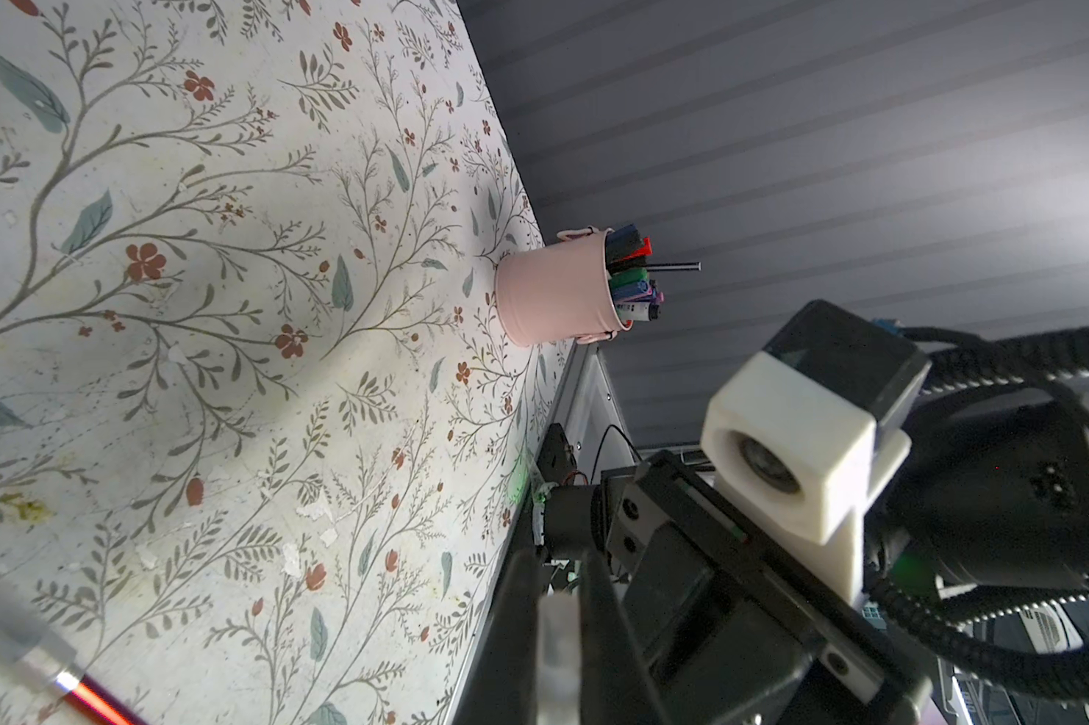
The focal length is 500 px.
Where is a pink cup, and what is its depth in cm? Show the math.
Location: (551, 283)
Edges: (548, 246), (568, 337)
Apparent size = sqrt((568 - 548)^2 + (337 - 246)^2) = 93 px
Actual size ≈ 8.4 cm
Depth = focal length * actual size / apparent size = 500 * 8.4 / 93 = 45.2 cm
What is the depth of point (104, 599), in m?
0.178
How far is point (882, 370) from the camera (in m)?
0.115
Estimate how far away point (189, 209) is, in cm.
22.9
